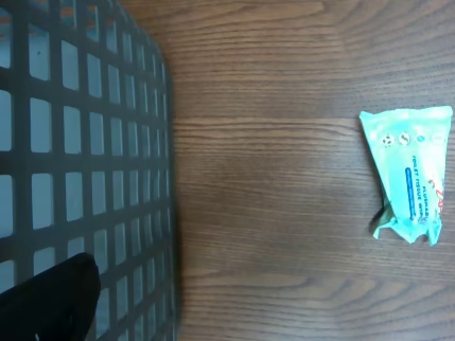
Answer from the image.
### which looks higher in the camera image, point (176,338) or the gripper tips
the gripper tips

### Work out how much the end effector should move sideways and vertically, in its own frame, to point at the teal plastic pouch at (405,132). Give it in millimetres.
125 mm to the right / 55 mm down

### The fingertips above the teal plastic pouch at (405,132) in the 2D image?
no

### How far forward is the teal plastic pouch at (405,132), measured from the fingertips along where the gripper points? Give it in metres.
0.231 m

